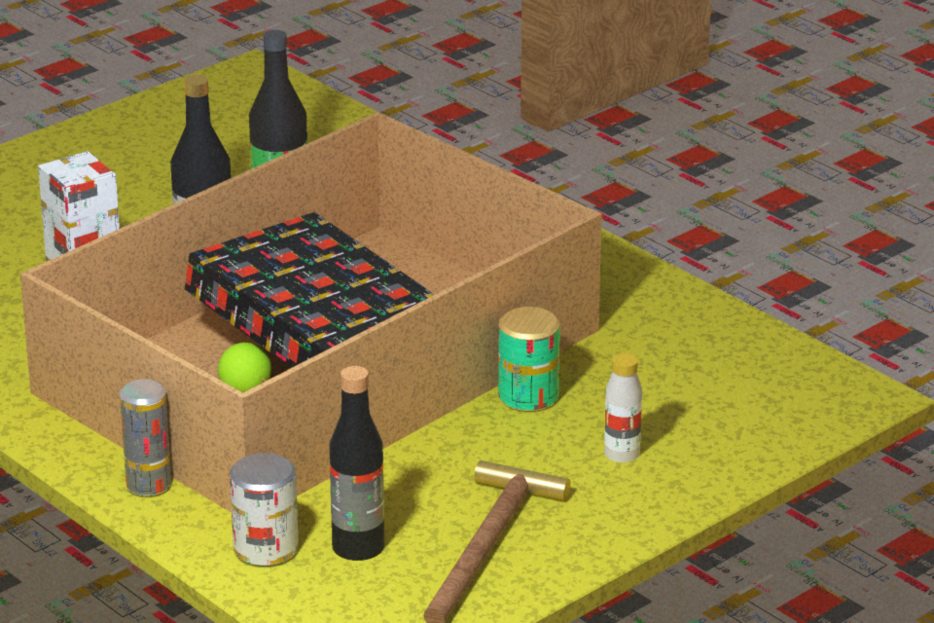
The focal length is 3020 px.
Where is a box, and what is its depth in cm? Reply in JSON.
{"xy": [300, 286], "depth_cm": 368.4}
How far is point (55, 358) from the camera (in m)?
3.646
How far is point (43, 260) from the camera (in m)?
4.002
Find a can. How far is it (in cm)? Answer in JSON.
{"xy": [145, 437], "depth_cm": 347.7}
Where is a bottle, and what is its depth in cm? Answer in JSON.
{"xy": [623, 410], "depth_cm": 354.9}
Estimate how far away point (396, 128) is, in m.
3.973
